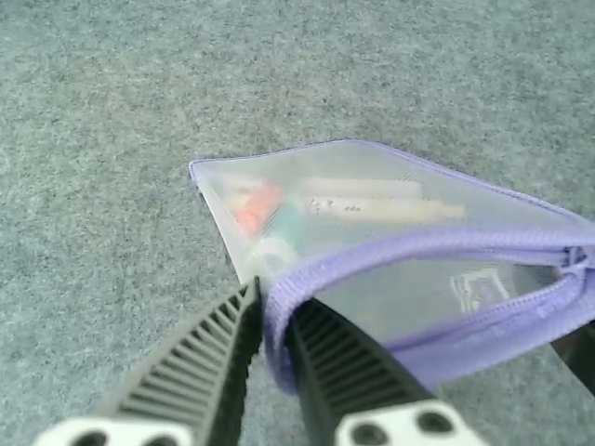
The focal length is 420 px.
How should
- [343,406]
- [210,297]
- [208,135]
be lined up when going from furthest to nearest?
[208,135] > [210,297] > [343,406]

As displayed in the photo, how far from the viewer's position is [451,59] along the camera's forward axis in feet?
1.126

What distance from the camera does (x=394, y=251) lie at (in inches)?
4.69

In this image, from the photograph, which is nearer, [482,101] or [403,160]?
[403,160]

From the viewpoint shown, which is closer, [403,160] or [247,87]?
[403,160]

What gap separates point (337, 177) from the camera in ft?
0.898

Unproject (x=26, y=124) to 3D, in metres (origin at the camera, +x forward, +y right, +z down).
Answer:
(0.311, -0.199, -0.072)

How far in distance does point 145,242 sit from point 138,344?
0.068 meters

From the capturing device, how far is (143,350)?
0.271m

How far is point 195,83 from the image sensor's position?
327 mm

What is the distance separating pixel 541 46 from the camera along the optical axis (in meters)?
0.351

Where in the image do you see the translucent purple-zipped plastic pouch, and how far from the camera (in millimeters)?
(400, 289), 261 millimeters

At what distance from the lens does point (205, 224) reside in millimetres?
296

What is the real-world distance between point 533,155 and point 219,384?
0.317 m

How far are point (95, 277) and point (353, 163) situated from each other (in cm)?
19.0

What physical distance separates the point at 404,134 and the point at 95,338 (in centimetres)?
26.1

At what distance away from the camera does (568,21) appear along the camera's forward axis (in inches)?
14.16

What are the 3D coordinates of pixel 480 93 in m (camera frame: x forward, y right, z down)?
(0.336, 0.147, -0.103)
